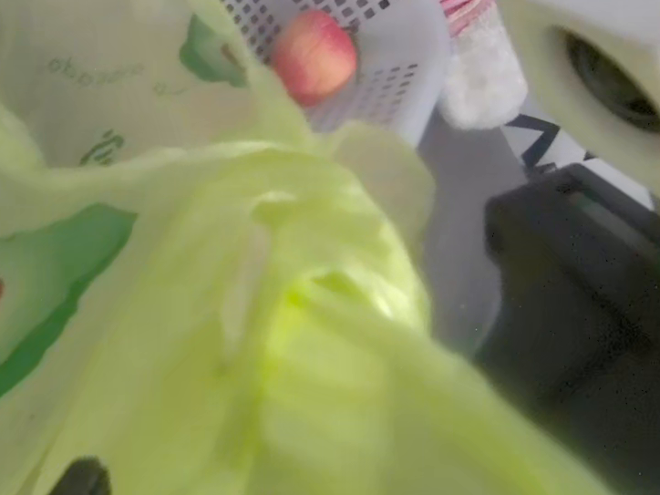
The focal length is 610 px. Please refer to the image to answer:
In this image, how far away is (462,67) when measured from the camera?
560 mm

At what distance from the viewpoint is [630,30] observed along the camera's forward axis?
7.0 centimetres

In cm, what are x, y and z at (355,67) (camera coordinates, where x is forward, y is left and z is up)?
(44.5, -1.8, 12.6)

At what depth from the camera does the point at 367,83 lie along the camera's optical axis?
0.438 metres

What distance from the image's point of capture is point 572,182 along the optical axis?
0.154 m

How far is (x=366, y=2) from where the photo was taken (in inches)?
17.72

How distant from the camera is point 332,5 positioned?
45.7 cm

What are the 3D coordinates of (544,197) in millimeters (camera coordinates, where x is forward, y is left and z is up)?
(151, -48, 12)

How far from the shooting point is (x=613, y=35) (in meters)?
0.072

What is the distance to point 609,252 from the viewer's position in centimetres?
13.7

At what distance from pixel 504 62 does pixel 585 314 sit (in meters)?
0.479
